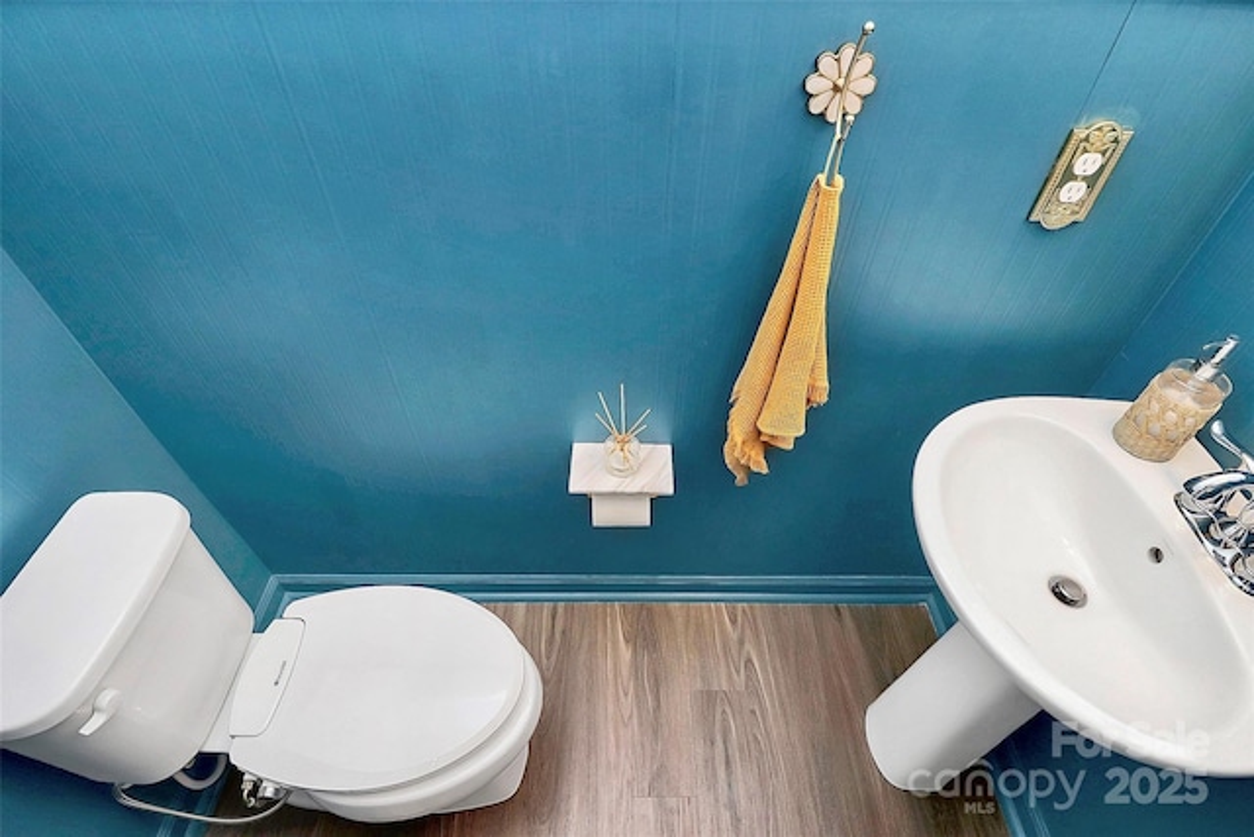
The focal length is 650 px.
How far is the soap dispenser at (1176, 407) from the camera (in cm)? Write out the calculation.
Opposite edges: (1237, 336), (1126, 452)
Physical size ≈ 22.5 cm
Apparent size = √((1237 − 1126)² + (452 − 336)²) = 161 px
Depth = focal length × physical size / apparent size = 650 × 22.5 / 161 = 90.8 cm
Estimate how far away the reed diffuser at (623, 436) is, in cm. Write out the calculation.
Opposite edges: (624, 384), (613, 475)
Physical size ≈ 17.5 cm
Apparent size = √((624 − 613)² + (475 − 384)²) = 92 px
Depth = focal length × physical size / apparent size = 650 × 17.5 / 92 = 123.6 cm
